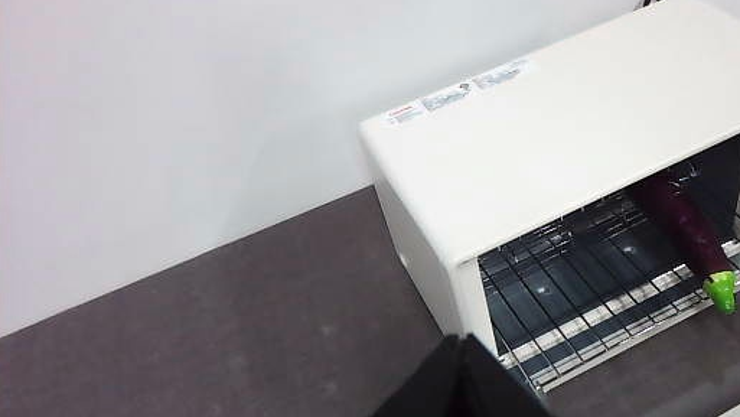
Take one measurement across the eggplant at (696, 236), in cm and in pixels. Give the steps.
Physical span ≈ 3.4 cm
Edge pixels: (678, 251), (711, 225)
Span in pixels = sqrt((711 - 678)^2 + (251 - 225)^2) = 42 px
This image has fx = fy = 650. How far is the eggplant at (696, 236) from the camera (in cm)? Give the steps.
Distance from the camera = focal length * physical span / span in pixels = 650 * 3.4 / 42 = 52.6 cm
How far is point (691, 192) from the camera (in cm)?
68.0
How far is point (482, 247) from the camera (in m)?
0.46
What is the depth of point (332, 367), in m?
0.66
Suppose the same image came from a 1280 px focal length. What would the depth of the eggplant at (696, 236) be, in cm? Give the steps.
Distance from the camera = focal length * physical span / span in pixels = 1280 * 3.4 / 42 = 103.6 cm
